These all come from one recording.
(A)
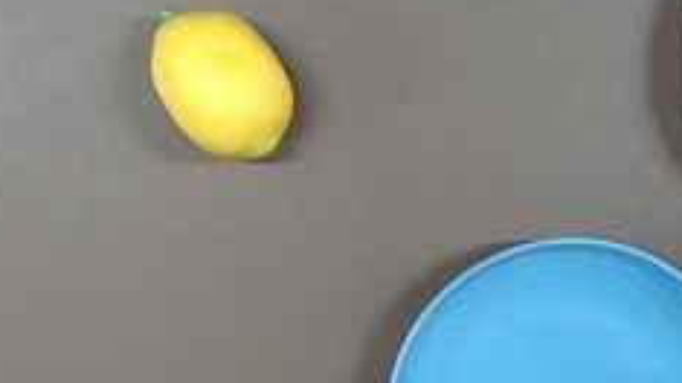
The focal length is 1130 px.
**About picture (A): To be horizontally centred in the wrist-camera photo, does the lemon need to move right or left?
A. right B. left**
A. right

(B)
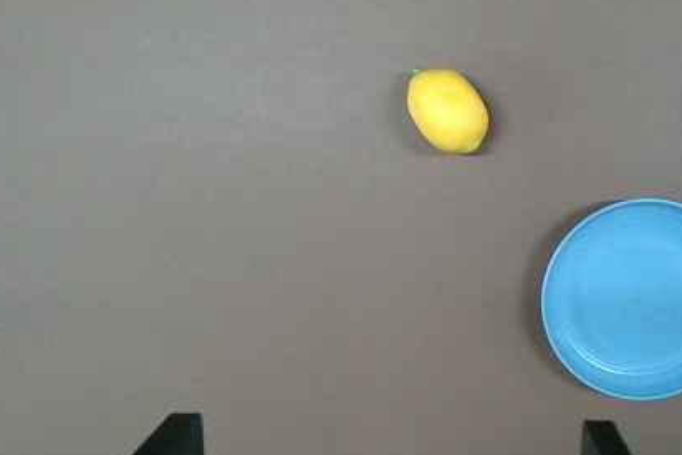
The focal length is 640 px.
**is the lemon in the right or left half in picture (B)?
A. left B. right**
B. right

